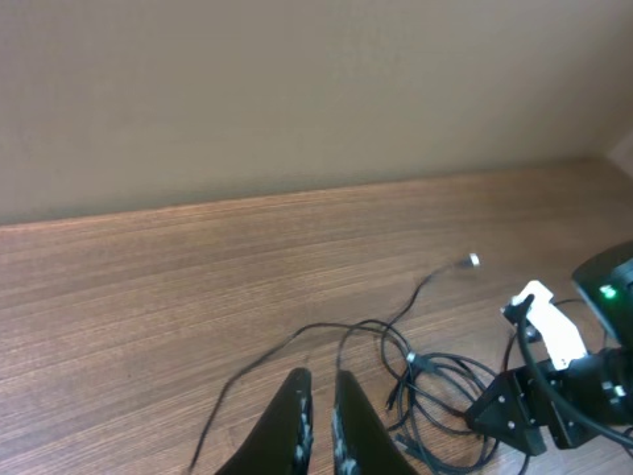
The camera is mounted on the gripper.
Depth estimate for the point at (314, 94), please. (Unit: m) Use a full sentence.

The camera is separated from the point at (314, 94) by 0.517 meters.

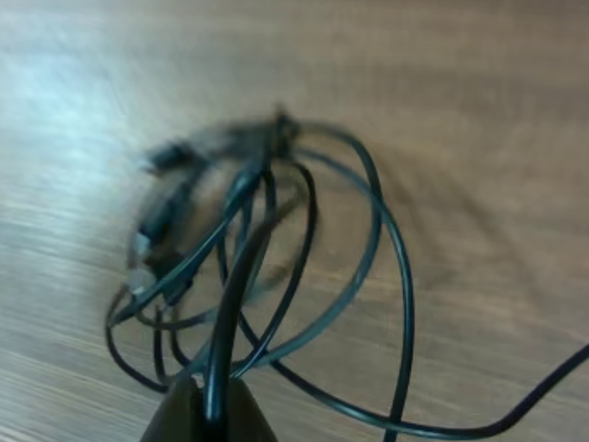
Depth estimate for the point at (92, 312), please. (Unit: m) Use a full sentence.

The camera is separated from the point at (92, 312) by 0.314 meters.

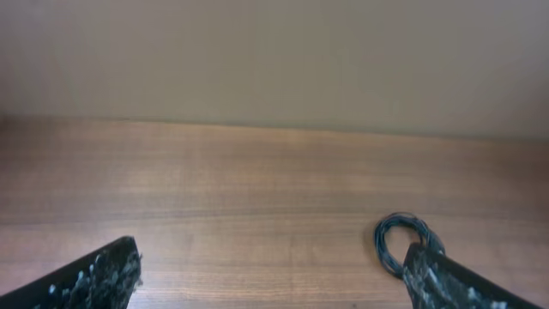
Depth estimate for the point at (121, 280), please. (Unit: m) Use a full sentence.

The camera is separated from the point at (121, 280) by 0.085 meters.

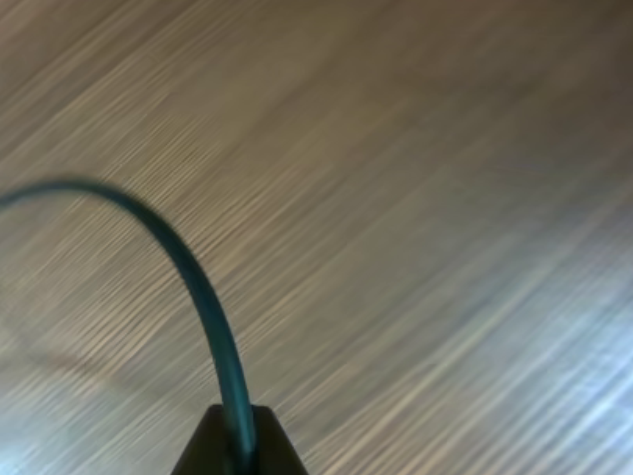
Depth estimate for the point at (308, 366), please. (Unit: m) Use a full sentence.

The camera is separated from the point at (308, 366) by 0.289 meters.

